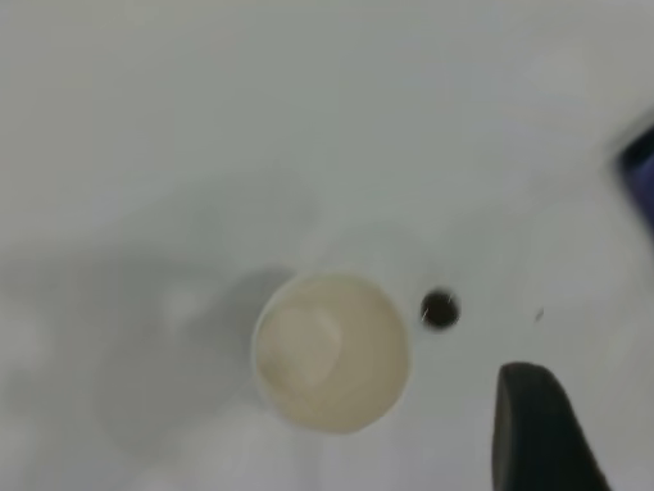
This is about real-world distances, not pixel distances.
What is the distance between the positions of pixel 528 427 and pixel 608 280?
0.514 m

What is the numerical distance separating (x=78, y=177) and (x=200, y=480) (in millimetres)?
206

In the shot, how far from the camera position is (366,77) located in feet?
1.798

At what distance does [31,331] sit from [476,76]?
1.139 ft

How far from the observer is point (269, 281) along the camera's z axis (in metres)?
0.523

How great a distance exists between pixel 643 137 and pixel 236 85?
312 millimetres

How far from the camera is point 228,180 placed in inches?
20.48

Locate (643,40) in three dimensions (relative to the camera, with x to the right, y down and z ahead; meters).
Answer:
(0.244, -0.159, 0.605)

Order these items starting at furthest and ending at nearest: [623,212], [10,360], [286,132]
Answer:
[623,212], [286,132], [10,360]

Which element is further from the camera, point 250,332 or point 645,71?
point 645,71

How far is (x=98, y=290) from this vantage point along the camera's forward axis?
1.632 ft

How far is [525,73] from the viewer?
57.8 centimetres

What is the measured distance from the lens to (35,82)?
0.495 meters

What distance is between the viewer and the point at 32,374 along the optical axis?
0.486 metres

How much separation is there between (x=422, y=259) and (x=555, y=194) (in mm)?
116

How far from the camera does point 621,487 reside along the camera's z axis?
1.882ft

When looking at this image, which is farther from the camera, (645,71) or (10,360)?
(645,71)

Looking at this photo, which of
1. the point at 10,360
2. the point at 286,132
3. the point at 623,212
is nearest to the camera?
the point at 10,360

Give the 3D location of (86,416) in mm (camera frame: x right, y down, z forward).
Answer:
(-148, 105, 492)

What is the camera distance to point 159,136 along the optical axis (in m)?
0.511

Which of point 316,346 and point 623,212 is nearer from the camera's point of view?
point 316,346

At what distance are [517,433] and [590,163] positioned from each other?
522 mm

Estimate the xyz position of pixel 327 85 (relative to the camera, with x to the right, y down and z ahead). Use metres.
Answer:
(0.000, -0.111, 0.541)
